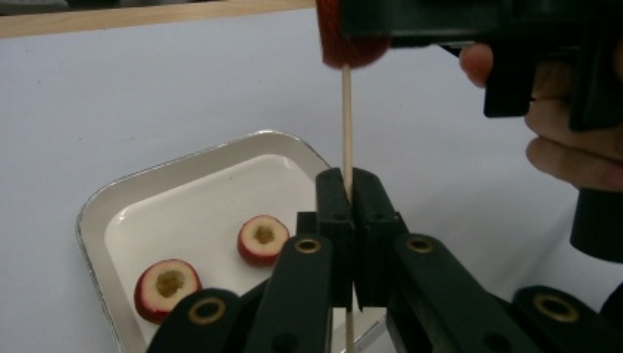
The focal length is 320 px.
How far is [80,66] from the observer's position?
0.922 feet

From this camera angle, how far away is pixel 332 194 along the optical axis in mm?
88

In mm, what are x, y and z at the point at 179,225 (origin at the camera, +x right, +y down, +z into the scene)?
(-81, 30, 194)

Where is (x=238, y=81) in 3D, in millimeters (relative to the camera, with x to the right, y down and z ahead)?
(-71, -93, 311)

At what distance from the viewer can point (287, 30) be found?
0.406m

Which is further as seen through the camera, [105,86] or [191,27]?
[191,27]

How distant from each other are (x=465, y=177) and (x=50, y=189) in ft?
1.006

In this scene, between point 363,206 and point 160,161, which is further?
point 160,161

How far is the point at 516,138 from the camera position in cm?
33.3

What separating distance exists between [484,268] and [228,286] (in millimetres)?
169

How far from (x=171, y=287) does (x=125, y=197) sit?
71 mm

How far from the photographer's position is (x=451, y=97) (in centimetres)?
36.6

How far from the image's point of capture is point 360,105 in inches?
12.70

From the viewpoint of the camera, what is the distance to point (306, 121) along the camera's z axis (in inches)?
11.39

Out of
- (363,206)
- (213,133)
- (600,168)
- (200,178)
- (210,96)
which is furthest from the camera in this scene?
(210,96)

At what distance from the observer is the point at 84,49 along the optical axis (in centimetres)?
30.0

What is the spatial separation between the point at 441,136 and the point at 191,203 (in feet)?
0.780
